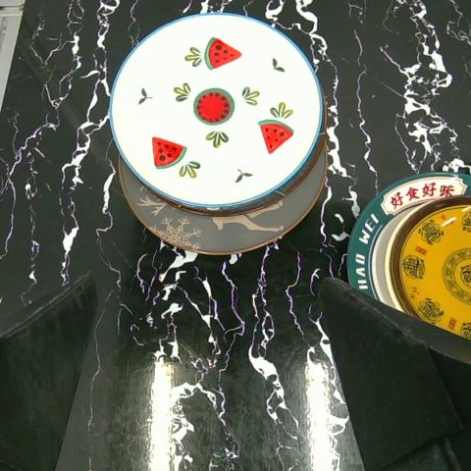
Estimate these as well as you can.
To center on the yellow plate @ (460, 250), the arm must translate right.
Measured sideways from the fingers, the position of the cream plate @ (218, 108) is 0.2 cm to the right.
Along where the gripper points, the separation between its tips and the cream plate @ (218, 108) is 26.5 cm.
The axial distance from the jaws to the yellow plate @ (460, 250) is 14.7 cm.
